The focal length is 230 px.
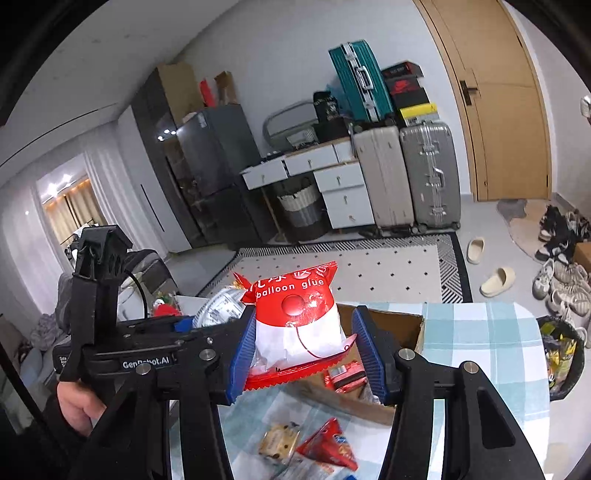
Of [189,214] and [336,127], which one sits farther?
[189,214]

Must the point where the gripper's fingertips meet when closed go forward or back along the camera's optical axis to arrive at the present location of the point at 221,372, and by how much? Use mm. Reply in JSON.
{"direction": "back", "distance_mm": 63}

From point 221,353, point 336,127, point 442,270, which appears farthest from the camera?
point 336,127

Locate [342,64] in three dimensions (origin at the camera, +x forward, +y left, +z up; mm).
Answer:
(1241, -274, 1431)

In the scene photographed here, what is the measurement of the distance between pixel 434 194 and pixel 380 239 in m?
0.598

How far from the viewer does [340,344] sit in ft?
0.358

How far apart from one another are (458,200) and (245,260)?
209.7cm

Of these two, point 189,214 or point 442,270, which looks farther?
point 189,214

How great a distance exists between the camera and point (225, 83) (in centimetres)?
211.5

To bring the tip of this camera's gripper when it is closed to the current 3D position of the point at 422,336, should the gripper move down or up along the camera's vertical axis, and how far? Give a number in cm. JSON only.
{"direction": "down", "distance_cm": 9.5}

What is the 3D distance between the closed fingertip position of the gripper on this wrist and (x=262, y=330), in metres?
0.028

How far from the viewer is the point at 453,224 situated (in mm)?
1545

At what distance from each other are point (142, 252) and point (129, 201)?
1840 mm

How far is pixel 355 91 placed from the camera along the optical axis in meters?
1.332

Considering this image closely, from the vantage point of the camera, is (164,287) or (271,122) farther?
(271,122)

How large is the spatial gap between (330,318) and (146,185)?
380.9cm

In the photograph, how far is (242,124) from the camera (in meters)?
2.401

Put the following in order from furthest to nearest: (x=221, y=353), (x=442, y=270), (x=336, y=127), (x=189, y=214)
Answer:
(x=189, y=214), (x=336, y=127), (x=442, y=270), (x=221, y=353)

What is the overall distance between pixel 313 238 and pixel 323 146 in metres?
0.901

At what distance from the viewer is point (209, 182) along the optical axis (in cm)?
238.9

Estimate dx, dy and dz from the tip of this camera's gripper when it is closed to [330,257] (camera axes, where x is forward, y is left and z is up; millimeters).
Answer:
(1747, -204, 26)

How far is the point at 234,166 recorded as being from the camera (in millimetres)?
2251

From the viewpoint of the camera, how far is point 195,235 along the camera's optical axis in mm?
3017

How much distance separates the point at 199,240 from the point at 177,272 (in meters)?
0.582

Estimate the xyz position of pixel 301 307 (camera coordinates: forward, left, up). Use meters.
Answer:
(0.123, 0.002, -0.028)

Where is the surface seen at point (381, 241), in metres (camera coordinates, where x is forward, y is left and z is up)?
(1.802, -0.623, 0.117)

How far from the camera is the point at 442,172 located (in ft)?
4.453
